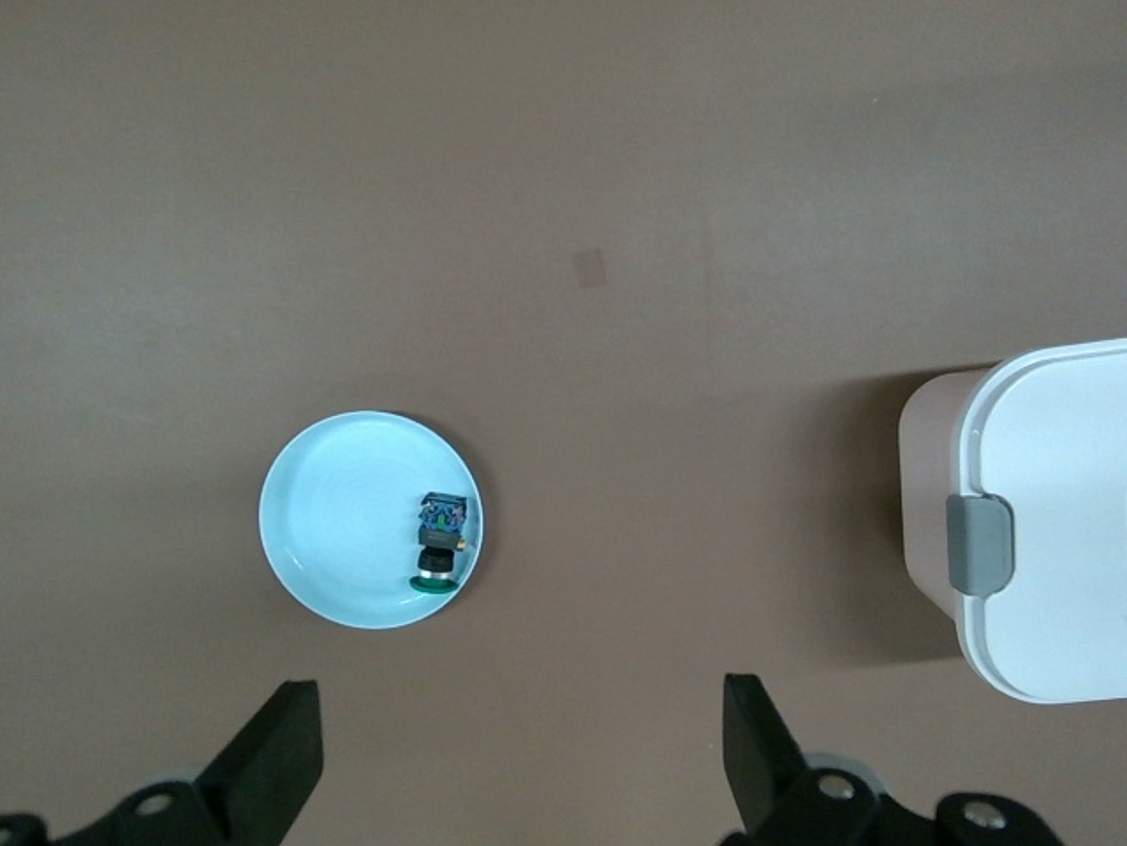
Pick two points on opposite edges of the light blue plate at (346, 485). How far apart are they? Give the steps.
Real size ~ 18.4 cm
Edges: (291, 441), (450, 599)
Size in pixels = sqrt((450 - 291)**2 + (599 - 441)**2) = 224 px
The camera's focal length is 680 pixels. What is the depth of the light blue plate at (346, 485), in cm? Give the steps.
Depth = focal length * real size / size in pixels = 680 * 18.4 / 224 = 55.9 cm
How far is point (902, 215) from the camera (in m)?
0.554
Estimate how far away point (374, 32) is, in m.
0.531
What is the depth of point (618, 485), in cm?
58.1
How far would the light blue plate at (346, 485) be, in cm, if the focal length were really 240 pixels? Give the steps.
Depth = focal length * real size / size in pixels = 240 * 18.4 / 224 = 19.7 cm
